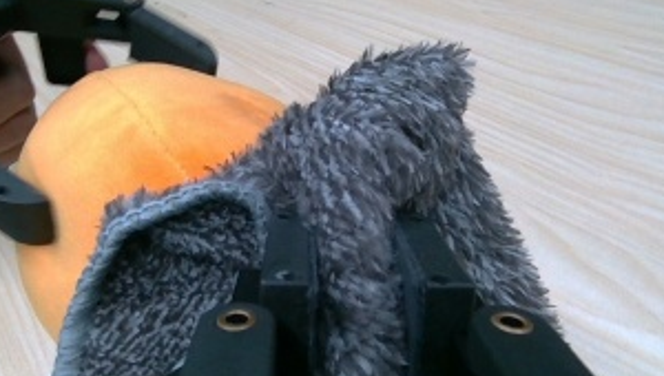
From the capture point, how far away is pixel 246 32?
403 mm

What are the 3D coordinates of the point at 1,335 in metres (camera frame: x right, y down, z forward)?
(-0.160, 0.071, 0.217)

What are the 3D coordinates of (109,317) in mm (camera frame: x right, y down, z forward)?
(-43, 25, 90)

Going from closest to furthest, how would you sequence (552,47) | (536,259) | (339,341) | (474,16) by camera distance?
(339,341) < (536,259) < (552,47) < (474,16)

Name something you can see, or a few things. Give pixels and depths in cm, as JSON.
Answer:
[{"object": "plush", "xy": [129, 129], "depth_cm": 12.0}, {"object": "grey cloth", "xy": [384, 175], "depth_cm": 9.2}]

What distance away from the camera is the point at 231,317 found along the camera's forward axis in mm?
68

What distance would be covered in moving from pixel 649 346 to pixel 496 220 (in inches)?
4.98

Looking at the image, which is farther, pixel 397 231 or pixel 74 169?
pixel 74 169

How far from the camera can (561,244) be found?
8.82 inches

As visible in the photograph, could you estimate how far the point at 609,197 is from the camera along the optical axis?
240 millimetres

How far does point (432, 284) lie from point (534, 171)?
207 mm

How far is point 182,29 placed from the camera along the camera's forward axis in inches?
7.39

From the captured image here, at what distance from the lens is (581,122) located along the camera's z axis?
0.280 m

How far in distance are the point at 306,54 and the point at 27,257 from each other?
0.876 feet

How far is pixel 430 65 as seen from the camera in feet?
0.337

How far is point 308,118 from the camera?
0.096 m

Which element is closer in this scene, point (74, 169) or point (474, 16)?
point (74, 169)
